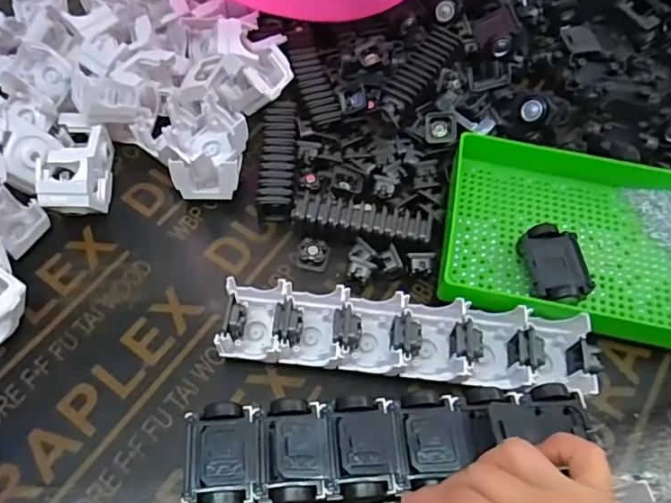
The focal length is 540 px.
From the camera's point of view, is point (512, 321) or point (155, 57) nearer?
point (512, 321)

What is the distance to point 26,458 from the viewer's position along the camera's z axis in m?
0.358

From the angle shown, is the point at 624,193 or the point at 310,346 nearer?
the point at 310,346

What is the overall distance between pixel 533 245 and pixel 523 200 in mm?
65

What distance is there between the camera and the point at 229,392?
0.388 m

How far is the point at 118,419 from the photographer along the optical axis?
1.229 ft

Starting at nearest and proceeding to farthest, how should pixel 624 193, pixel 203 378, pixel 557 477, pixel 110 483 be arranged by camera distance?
pixel 557 477, pixel 110 483, pixel 203 378, pixel 624 193

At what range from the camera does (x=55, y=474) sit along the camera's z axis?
35.4cm

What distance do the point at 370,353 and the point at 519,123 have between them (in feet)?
0.840

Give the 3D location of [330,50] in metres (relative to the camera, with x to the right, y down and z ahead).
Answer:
(-0.005, -0.201, 0.544)

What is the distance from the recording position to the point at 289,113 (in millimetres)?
496

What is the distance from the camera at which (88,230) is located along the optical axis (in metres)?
0.453

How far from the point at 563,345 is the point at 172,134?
13.54 inches

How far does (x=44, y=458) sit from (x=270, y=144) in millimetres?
298

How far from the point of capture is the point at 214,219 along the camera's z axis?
18.35 inches

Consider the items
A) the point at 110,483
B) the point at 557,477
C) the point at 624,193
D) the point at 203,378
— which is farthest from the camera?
the point at 624,193

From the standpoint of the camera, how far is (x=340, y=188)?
0.457 metres

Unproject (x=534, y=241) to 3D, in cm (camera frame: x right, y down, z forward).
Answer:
(14.9, -0.7, 41.7)

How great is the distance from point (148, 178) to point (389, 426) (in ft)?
1.008

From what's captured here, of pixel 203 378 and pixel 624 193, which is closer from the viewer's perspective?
pixel 203 378

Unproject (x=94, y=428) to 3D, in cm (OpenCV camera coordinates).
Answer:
(-16.9, 12.4, 37.0)

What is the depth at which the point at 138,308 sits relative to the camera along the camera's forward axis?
1.376 ft

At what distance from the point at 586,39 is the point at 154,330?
1.638 feet
